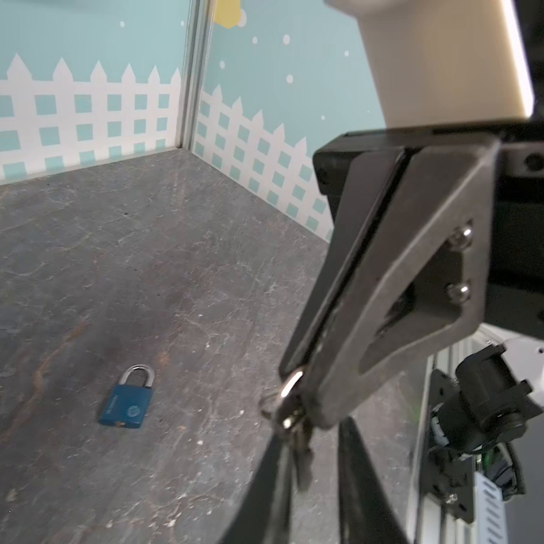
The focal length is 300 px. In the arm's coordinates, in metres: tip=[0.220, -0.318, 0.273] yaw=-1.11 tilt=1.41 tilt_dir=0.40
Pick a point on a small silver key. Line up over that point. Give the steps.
Small silver key: pixel (303, 452)
Going straight down, the gripper lands at: (310, 438)
Gap right in the picture ≈ -0.005 m
Gap up in the picture ≈ -0.008 m
Picture right, in the arm's axes = (cos(yaw), sin(yaw)) = (cos(-1.11), sin(-1.11)) = (0.445, -0.896)
Picture up, in the arm's axes = (-sin(yaw), cos(yaw)) = (0.896, 0.445)
Move = gap right × picture right + gap up × picture up = -0.005 × (0.445, -0.896) + (-0.008) × (0.896, 0.445) = (-0.009, 0.001) m
Target = tip + move = (0.220, -0.318) + (-0.009, 0.001) = (0.211, -0.317) m
Length of the move = √((-0.009)² + 0.001²) = 0.009 m
Lined up before moving (within 0.02 m)? 0.009 < 0.02, so yes
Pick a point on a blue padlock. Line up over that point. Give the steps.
Blue padlock: pixel (127, 406)
Going straight down, the gripper lands at: (310, 438)
Gap right in the picture ≈ -0.101 m
Gap up in the picture ≈ 0.120 m
Picture right, in the arm's axes = (cos(yaw), sin(yaw)) = (cos(-1.11), sin(-1.11)) = (0.445, -0.896)
Picture up, in the arm's axes = (-sin(yaw), cos(yaw)) = (0.896, 0.445)
Move = gap right × picture right + gap up × picture up = -0.101 × (0.445, -0.896) + 0.120 × (0.896, 0.445) = (0.063, 0.144) m
Target = tip + move = (0.220, -0.318) + (0.063, 0.144) = (0.283, -0.174) m
Length of the move = √(0.063² + 0.144²) = 0.157 m
Lined up before moving (within 0.02 m)? 0.157 ≥ 0.02, so no
